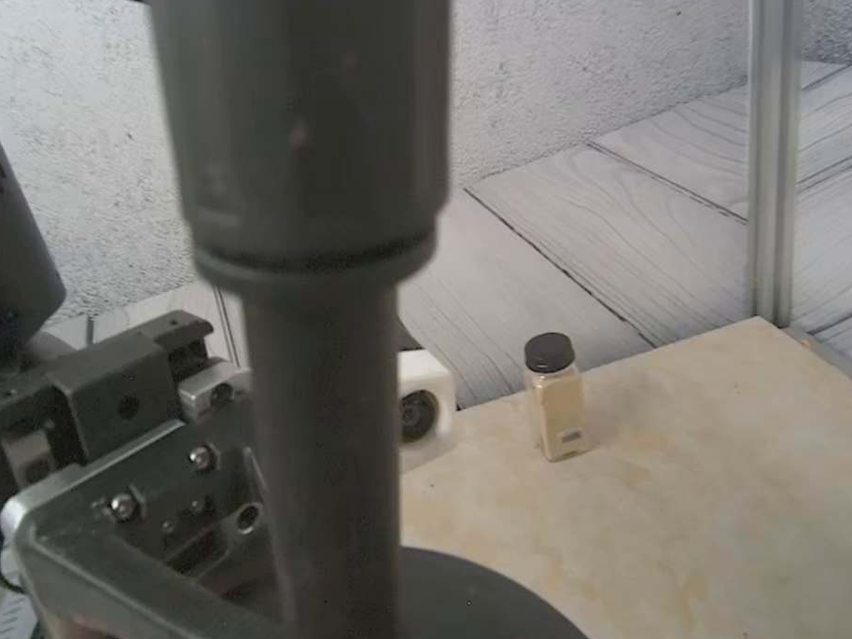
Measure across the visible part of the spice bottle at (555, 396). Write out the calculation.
Physical size: about 11.3 cm
Edge pixels: (546, 333), (564, 457)
Size in the image = sqrt((564 - 546)^2 + (457 - 333)^2) = 125 px
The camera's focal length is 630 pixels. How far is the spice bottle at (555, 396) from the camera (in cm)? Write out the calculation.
Depth = focal length * physical size / size in the image = 630 * 11.3 / 125 = 57.0 cm
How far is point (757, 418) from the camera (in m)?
0.565
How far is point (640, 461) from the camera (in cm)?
55.8
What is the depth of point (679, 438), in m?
0.569
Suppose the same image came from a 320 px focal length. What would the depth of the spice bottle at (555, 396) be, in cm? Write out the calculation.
Depth = focal length * physical size / size in the image = 320 * 11.3 / 125 = 28.9 cm
